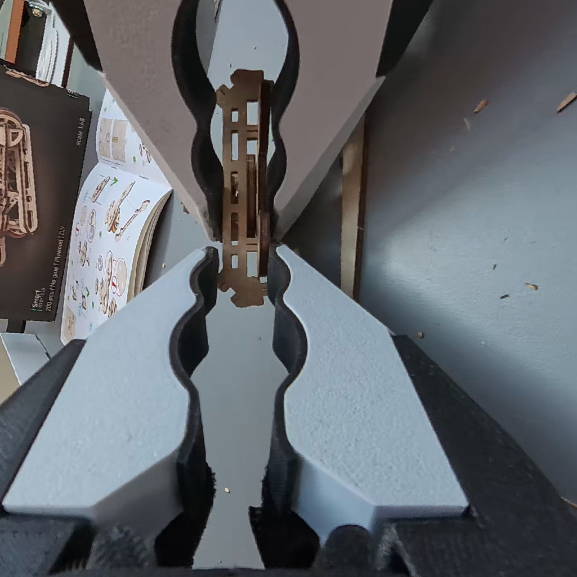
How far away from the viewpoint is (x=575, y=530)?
65 millimetres

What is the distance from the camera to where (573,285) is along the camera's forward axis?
9.7 cm

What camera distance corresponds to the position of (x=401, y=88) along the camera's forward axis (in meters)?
0.134

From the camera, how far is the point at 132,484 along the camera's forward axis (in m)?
0.065

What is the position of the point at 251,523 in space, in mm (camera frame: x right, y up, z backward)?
(-14, -83, -159)

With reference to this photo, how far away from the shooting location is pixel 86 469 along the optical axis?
66mm

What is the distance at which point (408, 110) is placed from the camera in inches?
5.14

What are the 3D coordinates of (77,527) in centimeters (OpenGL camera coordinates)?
(-3.0, -3.3, -6.0)

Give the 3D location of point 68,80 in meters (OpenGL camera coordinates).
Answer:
(-0.237, 0.220, -0.461)

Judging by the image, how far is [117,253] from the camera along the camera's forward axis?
255mm

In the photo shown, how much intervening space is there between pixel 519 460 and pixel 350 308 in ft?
0.144

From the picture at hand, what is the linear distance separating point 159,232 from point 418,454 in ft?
0.666

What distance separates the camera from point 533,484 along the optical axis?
0.070 metres

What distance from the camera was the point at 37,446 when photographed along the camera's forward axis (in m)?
0.069

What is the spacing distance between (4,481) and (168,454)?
0.96 inches
